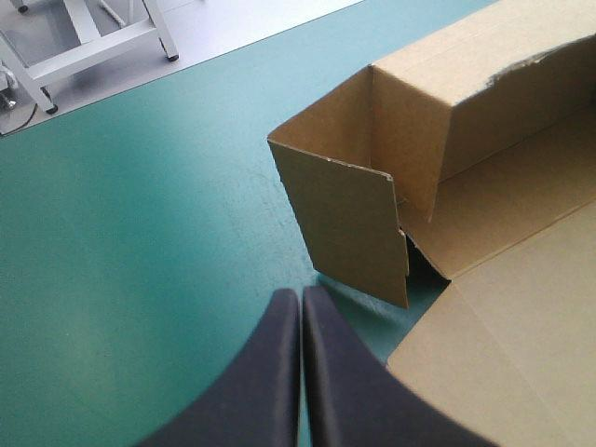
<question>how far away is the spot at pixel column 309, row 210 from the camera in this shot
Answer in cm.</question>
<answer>37.3 cm, roughly.</answer>
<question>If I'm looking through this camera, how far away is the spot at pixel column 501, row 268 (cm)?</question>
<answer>It's 44.0 cm away.</answer>
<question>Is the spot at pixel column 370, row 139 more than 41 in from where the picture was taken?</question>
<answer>no</answer>
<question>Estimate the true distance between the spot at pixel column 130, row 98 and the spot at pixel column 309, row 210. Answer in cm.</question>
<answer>Best guess: 40.5 cm.</answer>
